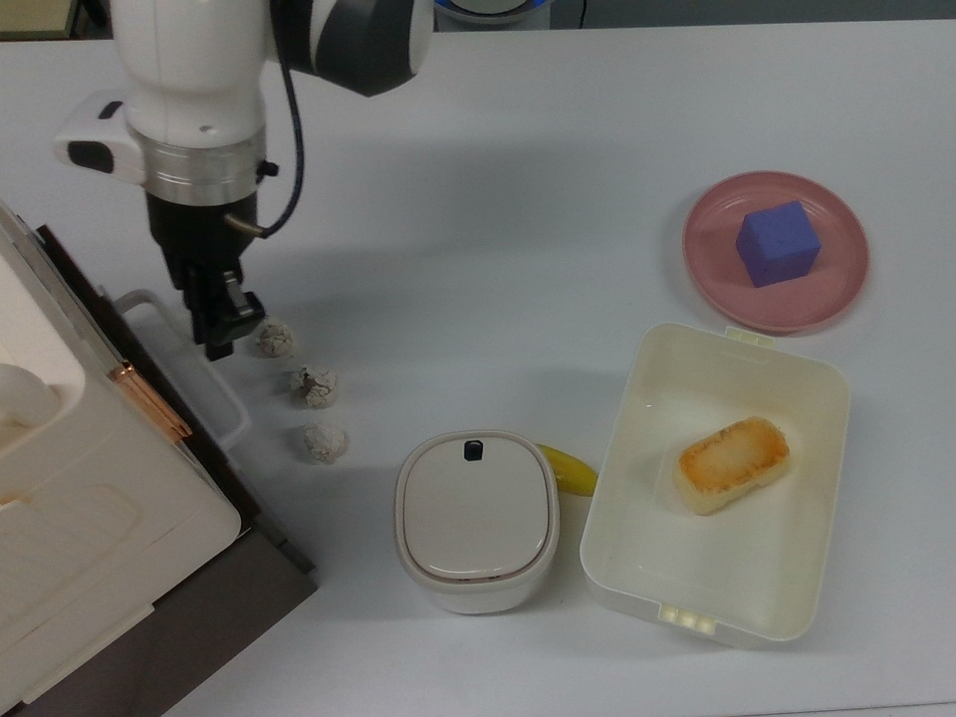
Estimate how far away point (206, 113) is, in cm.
54.1
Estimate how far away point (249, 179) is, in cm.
59.6
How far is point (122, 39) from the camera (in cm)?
50.8
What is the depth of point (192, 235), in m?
0.611
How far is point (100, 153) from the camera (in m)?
0.573
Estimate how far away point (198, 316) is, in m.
0.725
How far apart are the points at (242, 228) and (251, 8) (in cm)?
16.6
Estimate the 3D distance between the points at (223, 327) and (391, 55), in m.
0.242
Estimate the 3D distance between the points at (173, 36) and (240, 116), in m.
0.068
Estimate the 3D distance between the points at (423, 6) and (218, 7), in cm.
14.0
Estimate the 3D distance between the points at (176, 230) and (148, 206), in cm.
3.0
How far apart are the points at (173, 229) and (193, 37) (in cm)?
15.4
